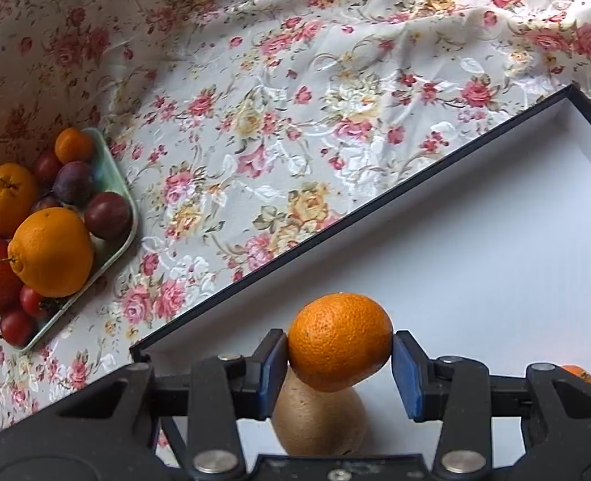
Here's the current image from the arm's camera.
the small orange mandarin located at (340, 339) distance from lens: 124 millimetres
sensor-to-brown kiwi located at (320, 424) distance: 191 millimetres
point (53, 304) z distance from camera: 300 millimetres
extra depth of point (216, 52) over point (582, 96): 149 millimetres
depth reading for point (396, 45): 278 millimetres
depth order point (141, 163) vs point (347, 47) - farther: point (141, 163)
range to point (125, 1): 307 millimetres
